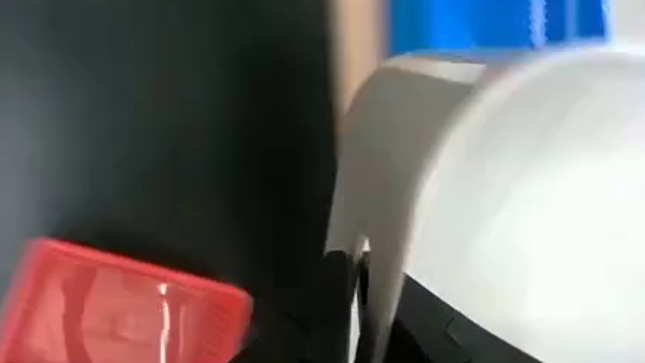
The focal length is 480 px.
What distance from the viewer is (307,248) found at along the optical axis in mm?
453

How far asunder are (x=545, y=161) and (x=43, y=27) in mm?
368

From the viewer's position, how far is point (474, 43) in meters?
0.398

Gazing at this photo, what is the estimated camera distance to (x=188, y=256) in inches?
15.85

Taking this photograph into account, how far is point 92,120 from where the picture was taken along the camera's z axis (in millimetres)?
375

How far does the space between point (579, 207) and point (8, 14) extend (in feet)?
1.296

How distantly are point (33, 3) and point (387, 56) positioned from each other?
269 millimetres

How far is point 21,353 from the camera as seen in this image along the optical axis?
1.125 ft

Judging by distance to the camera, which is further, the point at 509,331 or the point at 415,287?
the point at 509,331

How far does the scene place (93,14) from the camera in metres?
0.381

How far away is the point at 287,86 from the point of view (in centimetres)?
45.3

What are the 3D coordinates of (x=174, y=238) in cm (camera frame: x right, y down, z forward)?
(-12.3, 4.8, 39.8)

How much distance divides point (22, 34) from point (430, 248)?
13.84 inches

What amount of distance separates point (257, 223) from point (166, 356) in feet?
0.440

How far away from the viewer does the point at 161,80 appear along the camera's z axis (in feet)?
1.316

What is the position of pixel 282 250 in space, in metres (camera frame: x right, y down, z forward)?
(-0.037, 0.063, 0.441)

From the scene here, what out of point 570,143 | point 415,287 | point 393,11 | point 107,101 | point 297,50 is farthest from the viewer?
point 297,50

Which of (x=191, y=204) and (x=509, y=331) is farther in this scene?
(x=191, y=204)

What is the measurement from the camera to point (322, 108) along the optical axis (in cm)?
46.8

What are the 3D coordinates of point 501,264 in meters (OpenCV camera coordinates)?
(0.064, 0.030, 0.173)

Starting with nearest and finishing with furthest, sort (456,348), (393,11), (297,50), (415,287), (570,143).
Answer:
(456,348), (415,287), (570,143), (393,11), (297,50)

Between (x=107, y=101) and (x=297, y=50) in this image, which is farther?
(x=297, y=50)

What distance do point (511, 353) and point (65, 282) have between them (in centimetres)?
37.3
